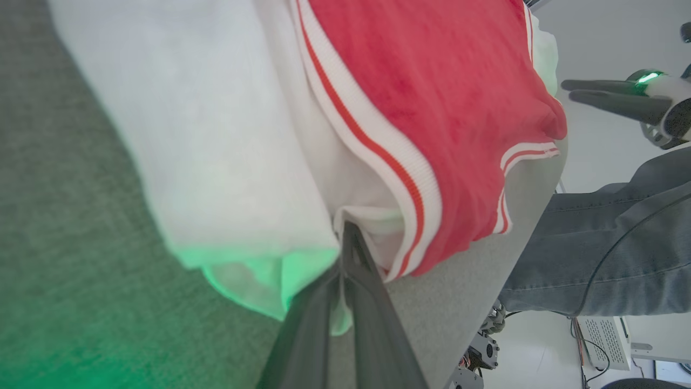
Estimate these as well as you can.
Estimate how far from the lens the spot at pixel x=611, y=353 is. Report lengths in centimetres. About 96.8 cm.
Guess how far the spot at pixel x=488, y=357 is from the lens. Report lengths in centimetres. Somewhere near 42.4 cm.
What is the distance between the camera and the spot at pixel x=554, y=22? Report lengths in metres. Estimated at 1.178 m.
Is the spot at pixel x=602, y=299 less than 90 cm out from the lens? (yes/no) yes
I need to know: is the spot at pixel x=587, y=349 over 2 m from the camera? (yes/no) no
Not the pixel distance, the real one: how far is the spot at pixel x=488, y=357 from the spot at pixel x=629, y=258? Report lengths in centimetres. approx 32.5 cm
